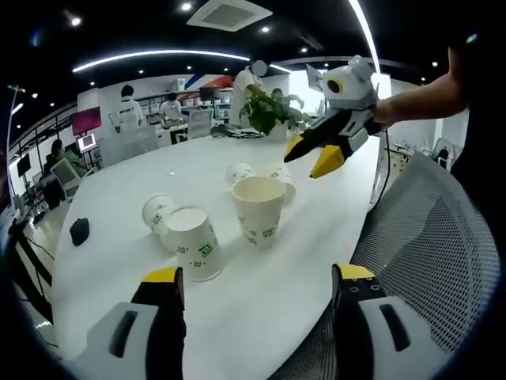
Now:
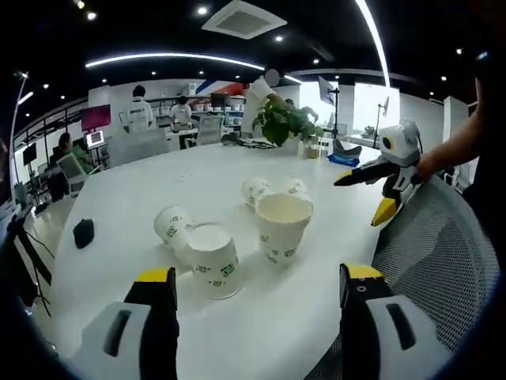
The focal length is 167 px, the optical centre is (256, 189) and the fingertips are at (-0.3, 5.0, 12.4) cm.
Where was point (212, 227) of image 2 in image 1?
[191, 210]
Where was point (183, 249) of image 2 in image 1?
[167, 235]
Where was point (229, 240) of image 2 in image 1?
[205, 219]
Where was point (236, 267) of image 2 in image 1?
[214, 247]
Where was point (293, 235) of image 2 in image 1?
[270, 215]
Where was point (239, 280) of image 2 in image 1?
[220, 261]
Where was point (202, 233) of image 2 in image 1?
[180, 216]
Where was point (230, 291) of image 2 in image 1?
[212, 272]
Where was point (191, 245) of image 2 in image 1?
[169, 227]
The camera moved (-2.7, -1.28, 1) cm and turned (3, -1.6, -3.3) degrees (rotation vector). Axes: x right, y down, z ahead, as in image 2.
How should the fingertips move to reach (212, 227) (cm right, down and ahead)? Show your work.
Same point in image 1: (191, 210)
Lens distortion: too large to triangulate
Depth by eye ≈ 19.1 cm
Right of the camera ≈ -5.2 cm
Down from the camera ≈ 4.5 cm
From the fingertips = (right, down, depth) - fingertips = (-5.2, 4.5, 19.1) - (-0.3, 5.0, 12.4) = (-4.9, -0.5, 6.7) cm
Between the fingers? no
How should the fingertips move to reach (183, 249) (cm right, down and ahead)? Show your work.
Same point in image 1: (167, 235)
Lens distortion: too large to triangulate
Depth by eye ≈ 20.6 cm
Right of the camera ≈ -10.2 cm
Down from the camera ≈ 8.3 cm
From the fingertips = (right, down, depth) - fingertips = (-10.2, 8.3, 20.6) - (-0.3, 5.0, 12.4) = (-9.9, 3.3, 8.2) cm
Between the fingers? no
